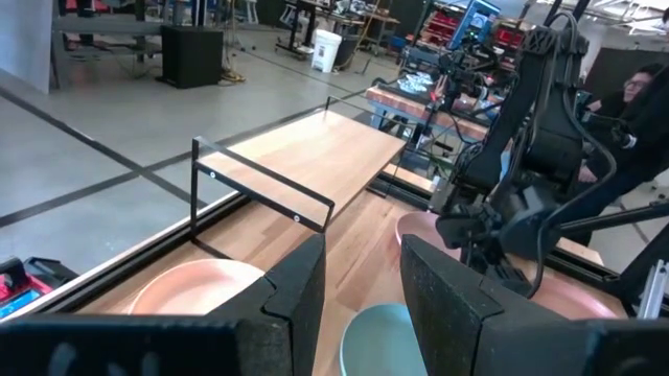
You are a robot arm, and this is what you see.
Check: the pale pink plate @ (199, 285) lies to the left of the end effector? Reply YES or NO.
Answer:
YES.
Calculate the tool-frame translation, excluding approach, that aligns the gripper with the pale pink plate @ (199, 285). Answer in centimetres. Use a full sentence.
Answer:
The in-plane displacement from the gripper axis to the pale pink plate @ (199, 285) amounts to 19.8 cm left and 22.1 cm down.
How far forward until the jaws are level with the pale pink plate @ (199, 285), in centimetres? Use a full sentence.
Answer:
The fingertips would draw even with the pale pink plate @ (199, 285) after a forward move of 28.8 cm.
